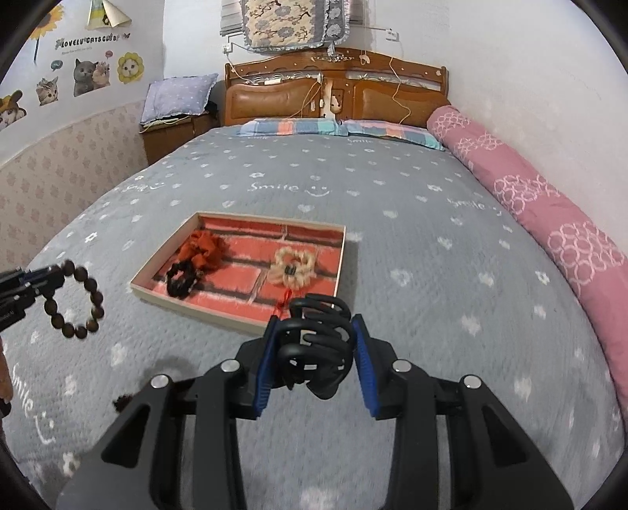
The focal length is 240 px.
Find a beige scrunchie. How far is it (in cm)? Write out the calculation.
Location: (295, 273)
Edge pixels: (274, 262), (315, 275)
Apparent size = sqrt((315 - 274)**2 + (275 - 262)**2) = 43 px
True size ~ 7.0 cm
Distance = focal length * true size / apparent size = 240 * 7.0 / 43 = 39.1 cm
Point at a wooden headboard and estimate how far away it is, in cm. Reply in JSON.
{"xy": [352, 84], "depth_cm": 145.0}
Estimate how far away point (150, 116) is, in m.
1.416
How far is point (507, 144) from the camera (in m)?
0.825
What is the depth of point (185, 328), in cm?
30.2
